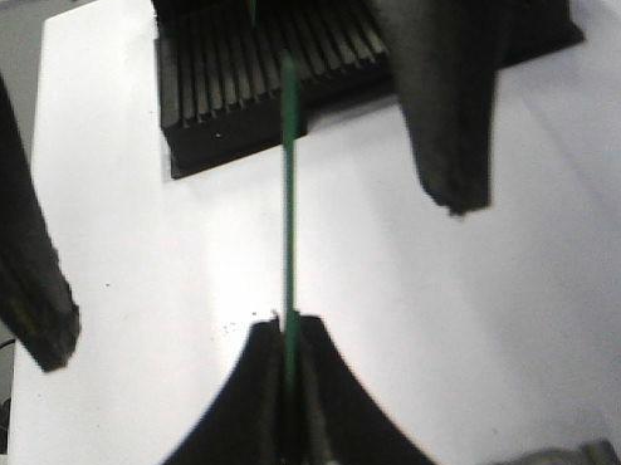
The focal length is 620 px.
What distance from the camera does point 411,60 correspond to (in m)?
0.128

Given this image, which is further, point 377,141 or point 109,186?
point 109,186

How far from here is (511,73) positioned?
38.3 centimetres

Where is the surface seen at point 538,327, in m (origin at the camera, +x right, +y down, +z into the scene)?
(0.102, 0.042, 0.290)

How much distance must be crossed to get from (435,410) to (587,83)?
0.212 metres

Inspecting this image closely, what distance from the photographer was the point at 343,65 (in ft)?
1.229

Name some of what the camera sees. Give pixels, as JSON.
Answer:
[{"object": "circuit board", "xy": [289, 197]}]

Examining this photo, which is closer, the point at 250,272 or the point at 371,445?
the point at 371,445

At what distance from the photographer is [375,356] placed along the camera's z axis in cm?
29.9

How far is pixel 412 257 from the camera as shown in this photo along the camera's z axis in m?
0.325

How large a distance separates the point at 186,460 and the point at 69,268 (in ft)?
1.080

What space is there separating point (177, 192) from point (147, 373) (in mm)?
119

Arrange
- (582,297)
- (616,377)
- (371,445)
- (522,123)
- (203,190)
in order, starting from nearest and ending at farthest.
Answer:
(371,445) → (616,377) → (582,297) → (522,123) → (203,190)

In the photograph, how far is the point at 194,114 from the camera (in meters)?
0.374

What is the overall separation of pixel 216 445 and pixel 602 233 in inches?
11.00

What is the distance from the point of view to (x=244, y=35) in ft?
1.373

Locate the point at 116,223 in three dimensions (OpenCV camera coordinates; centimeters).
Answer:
(-12.3, -0.6, 38.6)

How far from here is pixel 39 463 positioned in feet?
1.004
